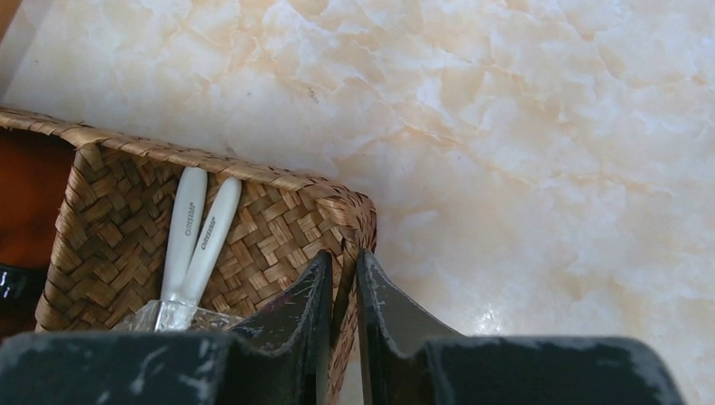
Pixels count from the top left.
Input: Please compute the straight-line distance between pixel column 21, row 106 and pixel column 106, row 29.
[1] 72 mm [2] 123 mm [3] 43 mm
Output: [1] 72 mm
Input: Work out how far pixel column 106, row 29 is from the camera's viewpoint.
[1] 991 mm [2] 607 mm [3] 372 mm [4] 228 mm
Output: [4] 228 mm
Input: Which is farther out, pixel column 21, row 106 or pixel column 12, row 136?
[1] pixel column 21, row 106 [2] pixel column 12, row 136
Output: [1] pixel column 21, row 106
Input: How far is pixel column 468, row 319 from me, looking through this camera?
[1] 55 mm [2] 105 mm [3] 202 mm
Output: [3] 202 mm
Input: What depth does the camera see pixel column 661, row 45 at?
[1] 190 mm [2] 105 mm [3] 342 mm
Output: [1] 190 mm
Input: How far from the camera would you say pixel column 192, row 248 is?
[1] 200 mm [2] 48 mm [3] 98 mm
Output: [1] 200 mm
